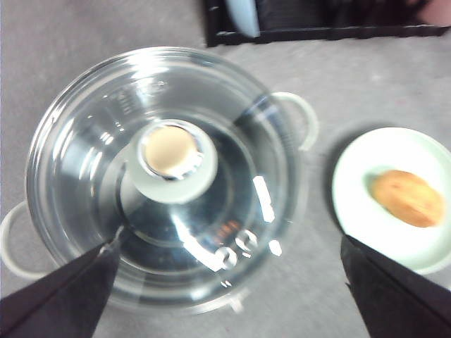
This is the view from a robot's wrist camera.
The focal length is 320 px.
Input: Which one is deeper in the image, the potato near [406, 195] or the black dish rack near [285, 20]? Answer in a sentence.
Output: Comparing how far the black dish rack near [285, 20] and the potato near [406, 195] are from the camera, the farther is the black dish rack.
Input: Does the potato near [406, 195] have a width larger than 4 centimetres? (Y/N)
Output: Y
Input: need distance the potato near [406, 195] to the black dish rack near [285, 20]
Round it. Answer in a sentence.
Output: The distance separating the potato near [406, 195] and the black dish rack near [285, 20] is roughly 31 centimetres.
